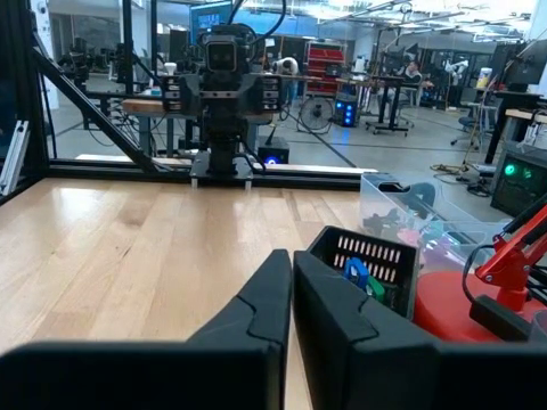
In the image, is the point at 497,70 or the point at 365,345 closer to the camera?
the point at 365,345

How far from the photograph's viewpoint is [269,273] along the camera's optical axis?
8.7 cm

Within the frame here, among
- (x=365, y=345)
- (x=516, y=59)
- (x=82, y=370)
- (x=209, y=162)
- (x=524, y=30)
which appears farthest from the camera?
(x=524, y=30)

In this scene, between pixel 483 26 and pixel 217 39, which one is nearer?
pixel 217 39

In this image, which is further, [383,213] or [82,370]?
[383,213]

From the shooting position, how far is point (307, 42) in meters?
4.112

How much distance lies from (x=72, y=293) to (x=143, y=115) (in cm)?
164.4

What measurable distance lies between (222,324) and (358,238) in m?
0.412

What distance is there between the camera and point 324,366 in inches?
3.04

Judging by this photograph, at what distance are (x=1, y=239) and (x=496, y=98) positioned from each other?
4258 millimetres

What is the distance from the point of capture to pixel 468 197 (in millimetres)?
3249

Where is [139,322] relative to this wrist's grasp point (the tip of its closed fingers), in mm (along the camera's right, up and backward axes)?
(-135, -95, -240)

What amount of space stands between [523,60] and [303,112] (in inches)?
85.25

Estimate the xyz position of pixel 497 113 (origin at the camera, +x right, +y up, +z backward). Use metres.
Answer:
(2.155, 0.885, -3.629)

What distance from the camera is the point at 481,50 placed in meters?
4.440

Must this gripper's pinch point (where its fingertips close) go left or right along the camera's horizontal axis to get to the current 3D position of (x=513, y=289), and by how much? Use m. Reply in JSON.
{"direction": "right", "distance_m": 0.228}

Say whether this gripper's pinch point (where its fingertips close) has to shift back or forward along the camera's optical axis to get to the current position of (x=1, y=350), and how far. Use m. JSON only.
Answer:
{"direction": "forward", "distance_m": 0.191}

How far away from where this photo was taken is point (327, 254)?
0.466m

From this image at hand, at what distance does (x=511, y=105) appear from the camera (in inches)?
137.11

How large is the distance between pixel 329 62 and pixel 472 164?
6.072 ft

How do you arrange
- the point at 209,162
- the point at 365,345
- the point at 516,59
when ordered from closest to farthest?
the point at 365,345
the point at 209,162
the point at 516,59

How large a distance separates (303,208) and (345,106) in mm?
4108

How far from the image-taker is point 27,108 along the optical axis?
2.144 ft

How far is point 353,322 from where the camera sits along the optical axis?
0.065m

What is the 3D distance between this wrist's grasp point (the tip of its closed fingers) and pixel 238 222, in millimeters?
487

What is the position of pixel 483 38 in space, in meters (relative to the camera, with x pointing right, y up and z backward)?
(2.462, 1.959, -4.401)

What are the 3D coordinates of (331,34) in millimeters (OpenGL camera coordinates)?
(678, 2020, -4394)
